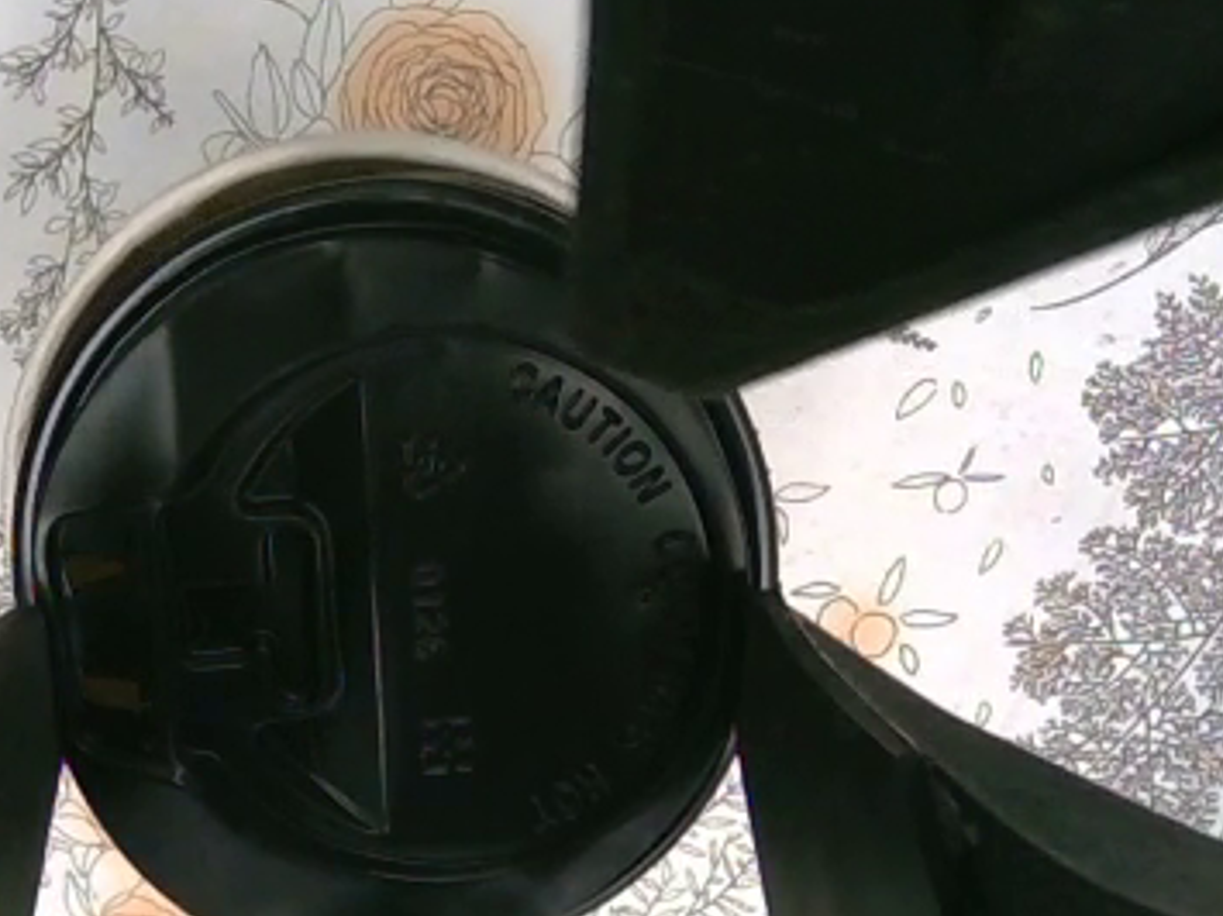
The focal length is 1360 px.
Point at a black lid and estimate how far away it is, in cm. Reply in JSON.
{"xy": [391, 576], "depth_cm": 14.3}
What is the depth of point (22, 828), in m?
0.129
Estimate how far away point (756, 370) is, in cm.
9.3
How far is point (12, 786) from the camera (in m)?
0.125
